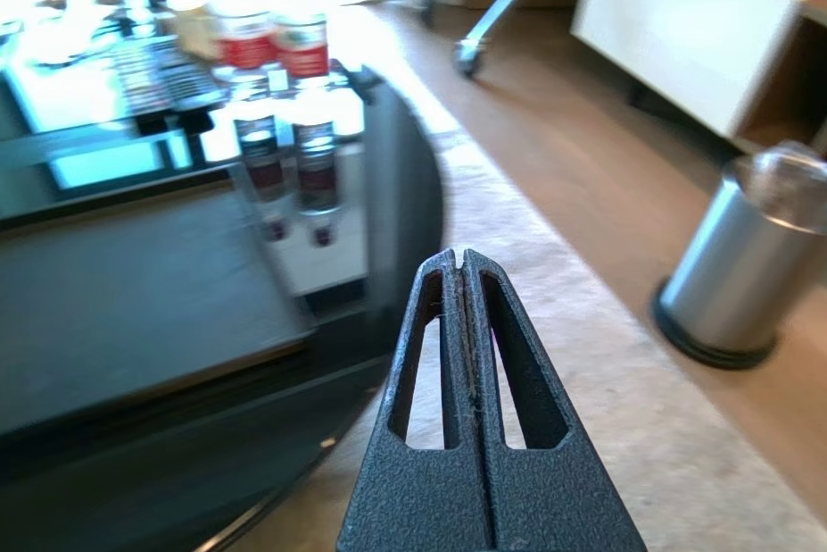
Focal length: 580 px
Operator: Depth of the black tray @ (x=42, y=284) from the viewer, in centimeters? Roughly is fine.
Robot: Looks like 47cm.
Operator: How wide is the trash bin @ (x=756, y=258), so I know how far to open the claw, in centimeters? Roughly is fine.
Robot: Approximately 19cm.
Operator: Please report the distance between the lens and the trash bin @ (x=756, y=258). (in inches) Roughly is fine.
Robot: Estimated at 35in.
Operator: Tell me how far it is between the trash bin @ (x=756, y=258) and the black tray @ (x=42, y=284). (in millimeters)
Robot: Estimated: 927mm.
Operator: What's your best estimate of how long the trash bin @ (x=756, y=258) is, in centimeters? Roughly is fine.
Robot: It measures roughly 37cm.
